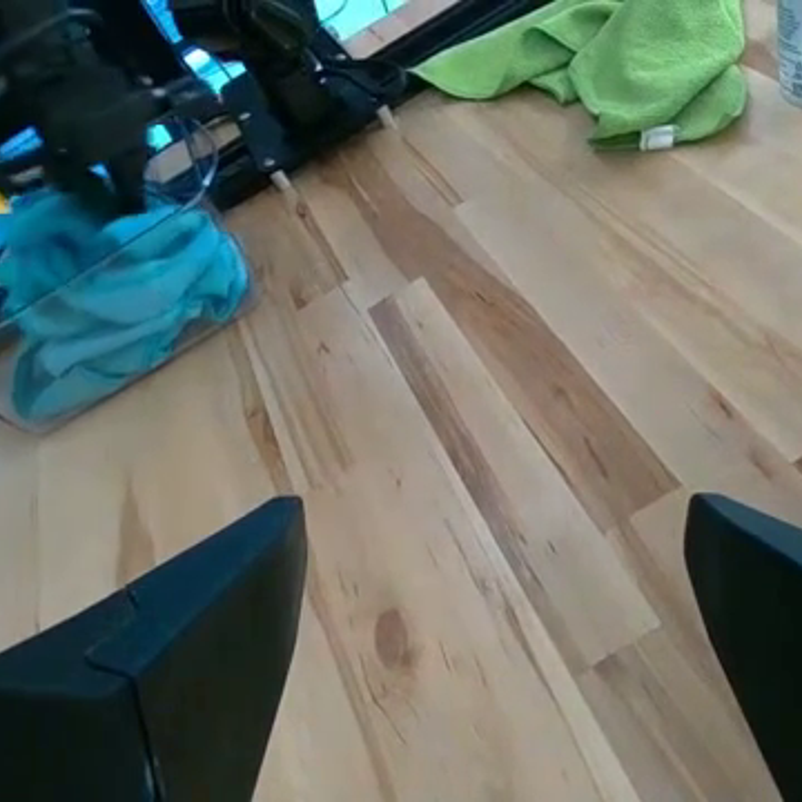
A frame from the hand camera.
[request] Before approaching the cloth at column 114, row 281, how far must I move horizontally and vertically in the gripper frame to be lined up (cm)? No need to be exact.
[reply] left 23 cm, down 4 cm
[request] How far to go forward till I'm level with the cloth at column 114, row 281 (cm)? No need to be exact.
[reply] 38 cm
